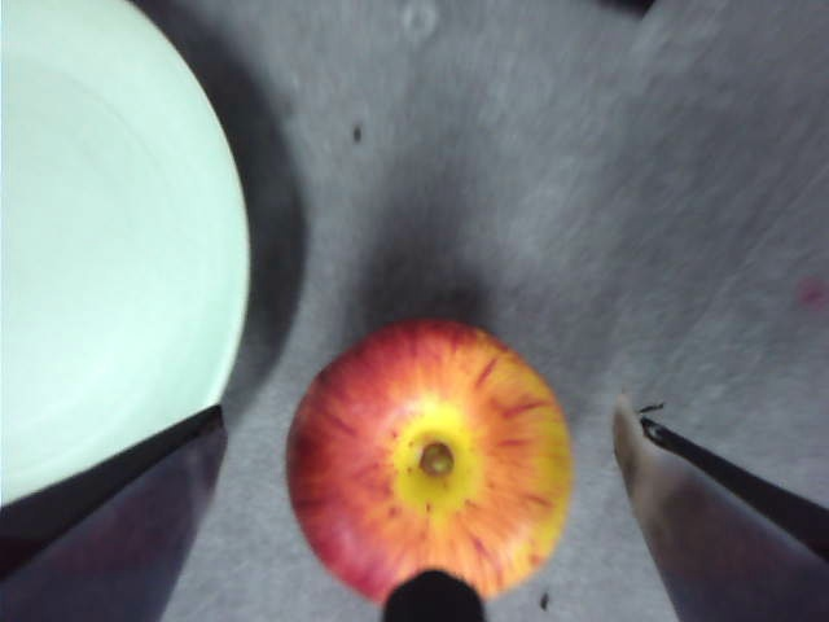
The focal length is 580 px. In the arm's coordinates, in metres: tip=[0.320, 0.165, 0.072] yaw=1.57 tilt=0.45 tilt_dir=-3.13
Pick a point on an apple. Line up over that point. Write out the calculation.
Apple: at (430, 460)
Going straight down, the gripper lands at: (424, 421)
Gap right in the image ≈ 0.001 m
Gap up in the image ≈ -0.008 m
Image right, in the arm's axes = (cos(yaw), sin(yaw)) = (cos(1.57), sin(1.57)) = (0.001, 1.000)
Image up, in the arm's axes = (-sin(yaw), cos(yaw)) = (-1.000, 0.001)
Move = gap right × image right + gap up × image up = 0.001 × (0.001, 1.000) + (-0.008) × (-1.000, 0.001) = (0.008, 0.001) m
Target = tip + move = (0.320, 0.165) + (0.008, 0.001) = (0.328, 0.166) m
Distance to move = √(0.008² + 0.001²) = 0.008 m
Lined up already (within 0.02 m)? 0.008 < 0.02, so yes
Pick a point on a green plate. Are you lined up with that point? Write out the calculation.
Green plate: at (124, 226)
Going straight down, the gripper lands at: (424, 421)
Gap right in the image ≈ -0.099 m
Gap up in the image ≈ 0.056 m
Image right, in the arm's axes = (cos(yaw), sin(yaw)) = (cos(1.57), sin(1.57)) = (0.001, 1.000)
Image up, in the arm's axes = (-sin(yaw), cos(yaw)) = (-1.000, 0.001)
Move = gap right × image right + gap up × image up = -0.099 × (0.001, 1.000) + 0.056 × (-1.000, 0.001) = (-0.056, -0.099) m
Target = tip + move = (0.320, 0.165) + (-0.056, -0.099) = (0.264, 0.066) m
Distance to move = √((-0.056)² + (-0.099)²) = 0.114 m
Lined up (within 0.02 m)? 0.114 ≥ 0.02, so no
